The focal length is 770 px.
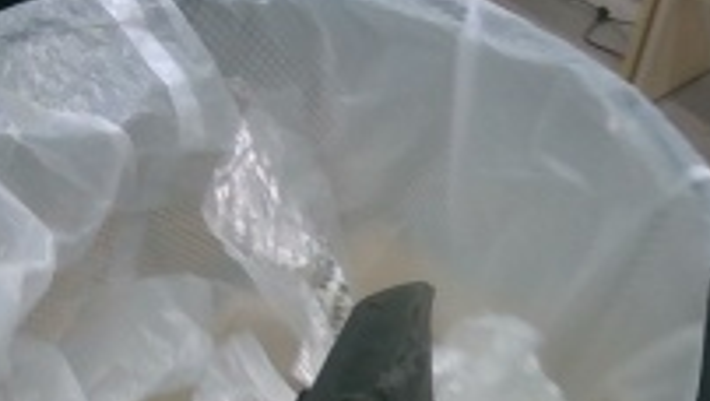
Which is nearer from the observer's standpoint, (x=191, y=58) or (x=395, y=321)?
(x=395, y=321)

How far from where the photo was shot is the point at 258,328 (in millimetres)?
315

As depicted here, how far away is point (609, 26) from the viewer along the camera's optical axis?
203.4 centimetres

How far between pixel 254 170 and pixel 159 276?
0.053 meters

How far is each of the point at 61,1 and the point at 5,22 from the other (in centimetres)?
1.7

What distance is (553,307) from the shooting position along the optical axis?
0.926 ft

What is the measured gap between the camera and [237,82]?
11.39 inches

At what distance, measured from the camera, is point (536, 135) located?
0.269 m

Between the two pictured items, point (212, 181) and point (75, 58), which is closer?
point (75, 58)

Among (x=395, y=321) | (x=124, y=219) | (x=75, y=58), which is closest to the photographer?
(x=395, y=321)

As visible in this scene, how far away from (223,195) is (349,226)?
5.4 centimetres

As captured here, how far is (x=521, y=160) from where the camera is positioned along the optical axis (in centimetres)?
27.6

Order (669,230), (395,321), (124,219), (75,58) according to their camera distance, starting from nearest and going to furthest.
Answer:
1. (395,321)
2. (669,230)
3. (75,58)
4. (124,219)

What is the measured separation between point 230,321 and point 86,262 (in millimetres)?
59

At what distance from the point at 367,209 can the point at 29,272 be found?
0.455 feet

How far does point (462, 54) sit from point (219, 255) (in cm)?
12.0

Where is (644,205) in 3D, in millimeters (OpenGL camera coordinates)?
(92, -1, -233)

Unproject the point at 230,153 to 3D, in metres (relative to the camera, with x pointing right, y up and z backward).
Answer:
(-0.044, 0.016, -0.296)

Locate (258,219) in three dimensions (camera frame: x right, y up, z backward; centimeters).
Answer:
(-3.6, -0.8, -31.0)

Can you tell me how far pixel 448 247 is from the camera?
31.4cm

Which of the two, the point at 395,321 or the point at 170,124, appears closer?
the point at 395,321

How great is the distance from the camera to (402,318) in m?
0.091

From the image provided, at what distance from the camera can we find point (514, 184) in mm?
282
